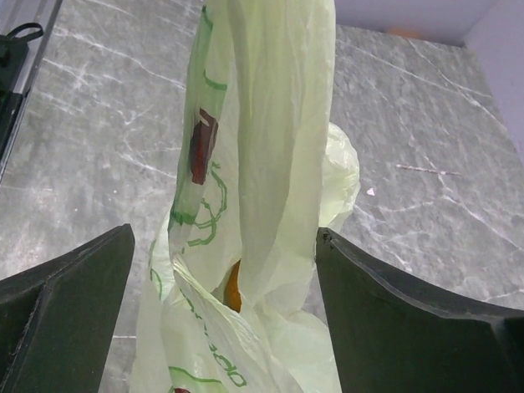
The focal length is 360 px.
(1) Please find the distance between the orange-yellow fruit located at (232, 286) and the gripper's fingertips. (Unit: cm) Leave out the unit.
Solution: 3.4
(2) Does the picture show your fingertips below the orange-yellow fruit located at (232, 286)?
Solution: no
